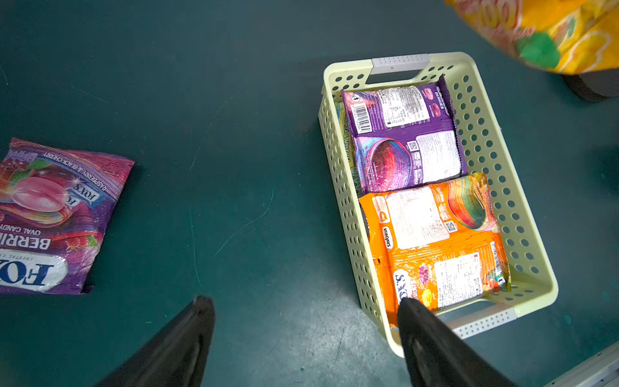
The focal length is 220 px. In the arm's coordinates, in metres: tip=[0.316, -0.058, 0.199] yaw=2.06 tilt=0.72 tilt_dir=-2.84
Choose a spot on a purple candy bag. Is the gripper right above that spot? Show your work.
Purple candy bag: pixel (409, 153)
Spot straight below the gripper: (283, 265)
Error right in the image ~ 0.144 m
Error up in the image ~ 0.122 m
Image right, in the arm's axes = (cos(yaw), sin(yaw)) = (cos(2.06), sin(2.06)) = (-0.470, 0.883)
Image up, in the arm's axes = (-sin(yaw), cos(yaw)) = (-0.883, -0.470)
Move = error right * image right + error up * image up = 0.144 * (-0.470, 0.883) + 0.122 * (-0.883, -0.470) = (-0.175, 0.070) m
New position = tip + move = (0.316, -0.058) + (-0.175, 0.070) = (0.141, 0.012) m
Length of the move = sqrt((-0.175)**2 + 0.070**2) = 0.188 m
Lined up (within 0.02 m)? 0.188 >= 0.02, so no
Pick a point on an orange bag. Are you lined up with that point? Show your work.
Orange bag: pixel (433, 227)
Spot straight below the gripper: (283, 265)
Error right in the image ~ 0.167 m
Error up in the image ~ 0.041 m
Image right, in the arm's axes = (cos(yaw), sin(yaw)) = (cos(2.06), sin(2.06)) = (-0.470, 0.883)
Image up, in the arm's axes = (-sin(yaw), cos(yaw)) = (-0.883, -0.470)
Move = error right * image right + error up * image up = 0.167 * (-0.470, 0.883) + 0.041 * (-0.883, -0.470) = (-0.115, 0.128) m
New position = tip + move = (0.316, -0.058) + (-0.115, 0.128) = (0.201, 0.070) m
Length of the move = sqrt((-0.115)**2 + 0.128**2) = 0.172 m
Lined up (within 0.02 m)? 0.172 >= 0.02, so no
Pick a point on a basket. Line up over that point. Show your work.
Basket: pixel (534, 292)
Spot straight below the gripper: (283, 265)
Error right in the image ~ 0.278 m
Error up in the image ~ -0.026 m
Image right, in the arm's axes = (cos(yaw), sin(yaw)) = (cos(2.06), sin(2.06)) = (-0.470, 0.883)
Image up, in the arm's axes = (-sin(yaw), cos(yaw)) = (-0.883, -0.470)
Move = error right * image right + error up * image up = 0.278 * (-0.470, 0.883) + (-0.026) * (-0.883, -0.470) = (-0.108, 0.258) m
New position = tip + move = (0.316, -0.058) + (-0.108, 0.258) = (0.208, 0.200) m
Length of the move = sqrt((-0.108)**2 + 0.258**2) = 0.280 m
Lined up to begin with (within 0.02 m)? 0.280 >= 0.02, so no
